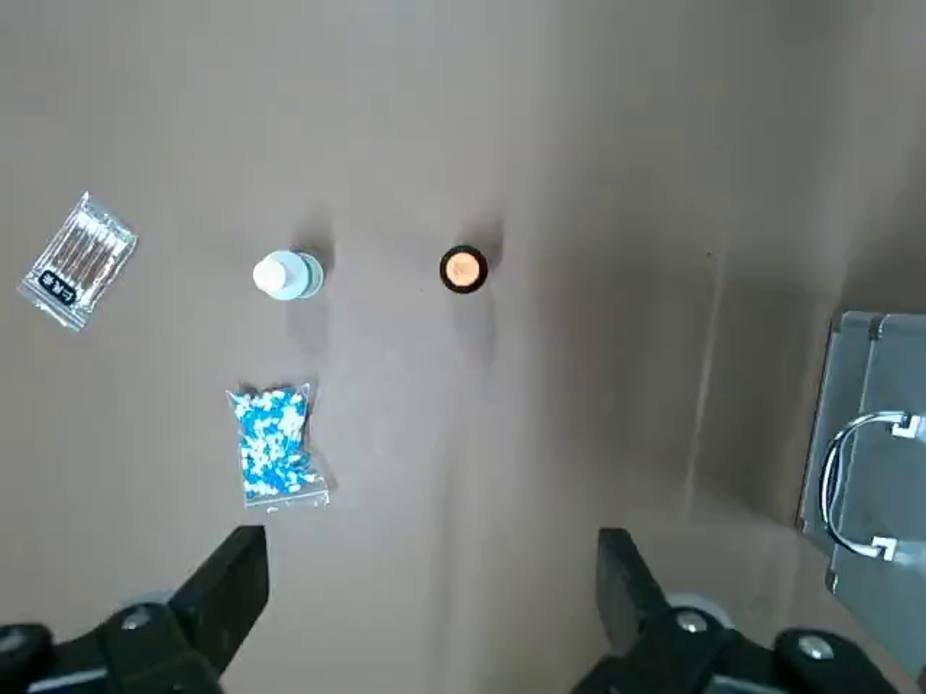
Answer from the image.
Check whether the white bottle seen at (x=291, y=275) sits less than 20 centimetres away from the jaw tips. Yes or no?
no
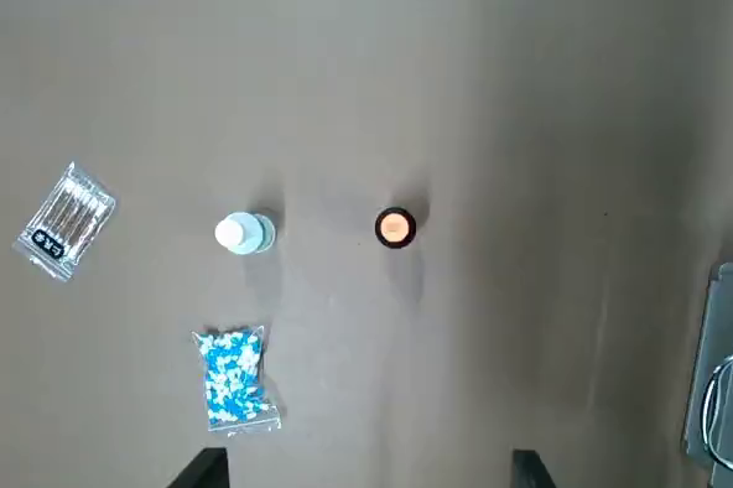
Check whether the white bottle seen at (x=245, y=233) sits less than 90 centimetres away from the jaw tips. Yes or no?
yes
